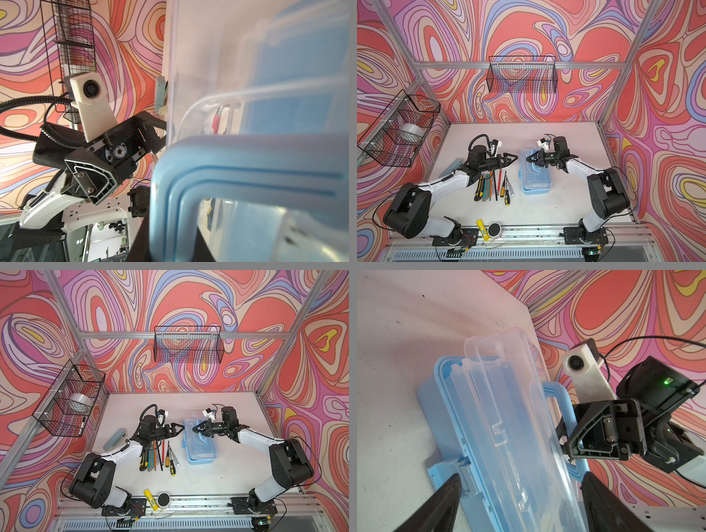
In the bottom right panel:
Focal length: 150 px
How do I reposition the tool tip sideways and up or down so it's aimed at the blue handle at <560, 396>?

right 0.048 metres / up 0.013 metres

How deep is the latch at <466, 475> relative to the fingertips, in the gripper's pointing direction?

about 0.041 metres

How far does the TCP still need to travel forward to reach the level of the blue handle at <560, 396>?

about 0.091 metres

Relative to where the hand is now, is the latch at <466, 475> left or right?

left

